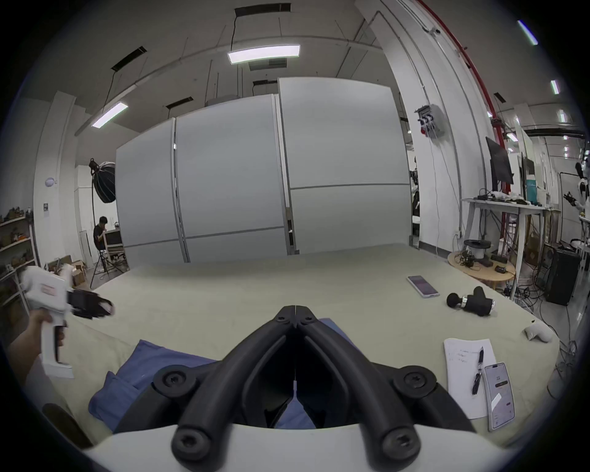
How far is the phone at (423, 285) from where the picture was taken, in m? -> ~0.52 m.
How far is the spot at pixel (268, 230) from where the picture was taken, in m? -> ~1.46 m.
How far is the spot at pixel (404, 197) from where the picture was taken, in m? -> ~1.46 m.
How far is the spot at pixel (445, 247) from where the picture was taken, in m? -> ~1.61 m.
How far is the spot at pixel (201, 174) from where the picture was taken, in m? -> ~1.34 m.
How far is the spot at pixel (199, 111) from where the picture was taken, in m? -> ~1.22 m.
